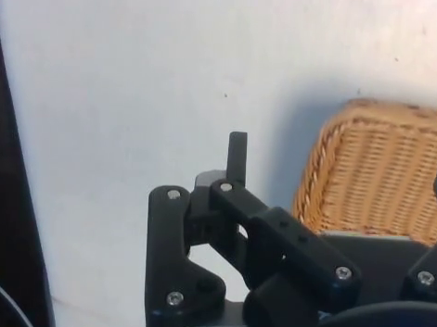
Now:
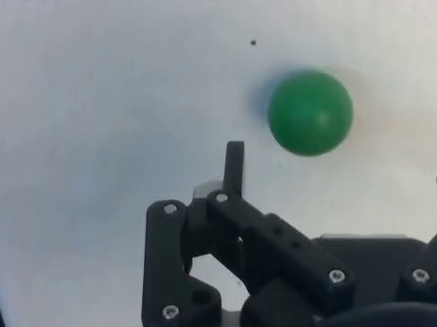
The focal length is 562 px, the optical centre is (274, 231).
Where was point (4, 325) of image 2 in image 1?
[19, 142]
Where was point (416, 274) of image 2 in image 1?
moved
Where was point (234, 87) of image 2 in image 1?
out of view
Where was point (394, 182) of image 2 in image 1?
out of view
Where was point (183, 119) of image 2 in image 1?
out of view
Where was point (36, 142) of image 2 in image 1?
out of view
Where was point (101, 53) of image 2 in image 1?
out of view
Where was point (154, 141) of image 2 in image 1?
out of view
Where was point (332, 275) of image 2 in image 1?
moved
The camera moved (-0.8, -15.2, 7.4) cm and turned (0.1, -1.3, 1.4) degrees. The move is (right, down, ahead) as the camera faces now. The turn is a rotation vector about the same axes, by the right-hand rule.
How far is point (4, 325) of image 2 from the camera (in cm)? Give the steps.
Match in image 1: (19, 142)
Lens distortion: small
With the camera's turn undone = (19, 142) rotated by (-0.1, 1.3, -1.4) degrees = (32, 150)
Parallax in y = 150 - 325 = -175 px
Pixels from centre = 150 - 231 = -81 px
Depth = (focal length · move down - pixels from centre · move ahead) / parallax = (562 · (-15.2) - (-81) · 7.4) / (-175) = (-8542.4 - (-599.4)) / (-175) = -7943 / (-175) = 45.4 cm
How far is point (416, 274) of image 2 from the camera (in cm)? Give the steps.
Match in image 1: it moved, so can't triangulate
Estimated depth ≈ 13.3 cm
